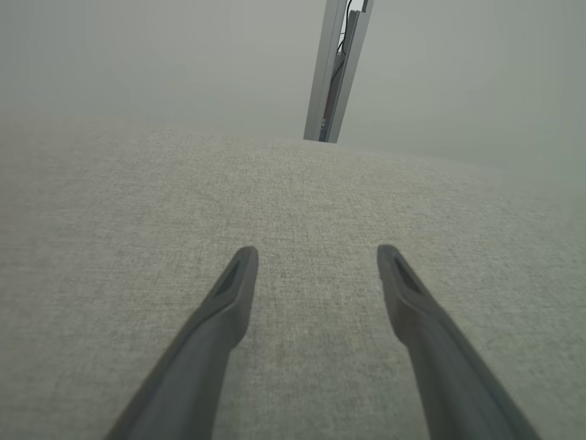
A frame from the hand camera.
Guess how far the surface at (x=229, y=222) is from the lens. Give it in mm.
about 166 mm
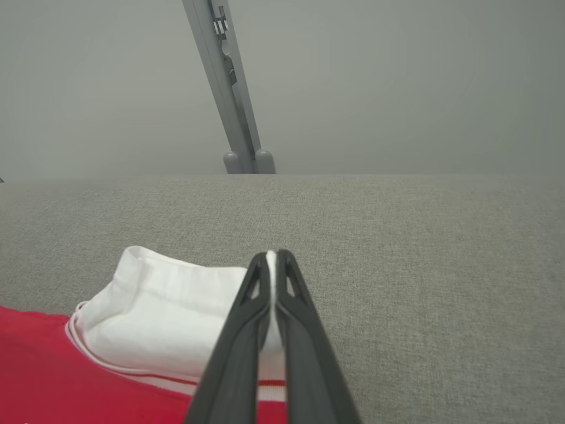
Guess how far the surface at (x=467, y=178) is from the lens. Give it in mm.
about 314 mm
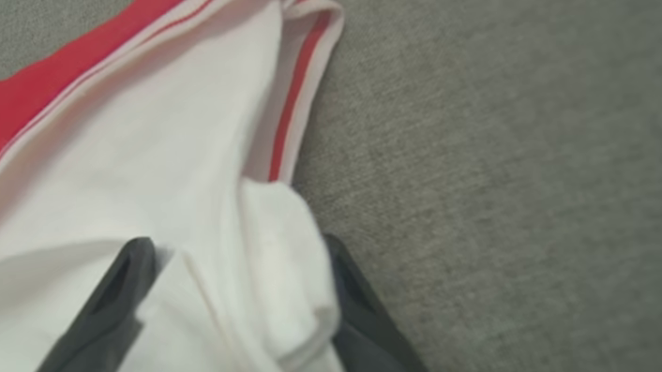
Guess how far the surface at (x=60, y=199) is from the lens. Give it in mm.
about 100 mm
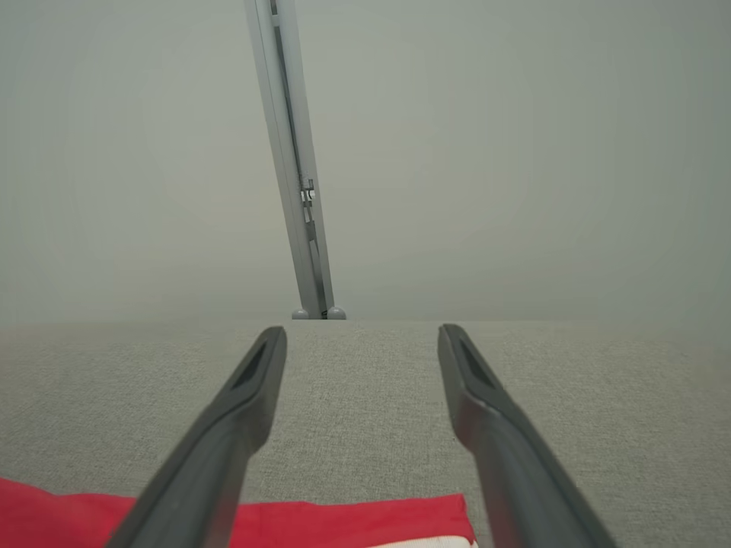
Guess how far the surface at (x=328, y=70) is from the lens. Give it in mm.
about 607 mm
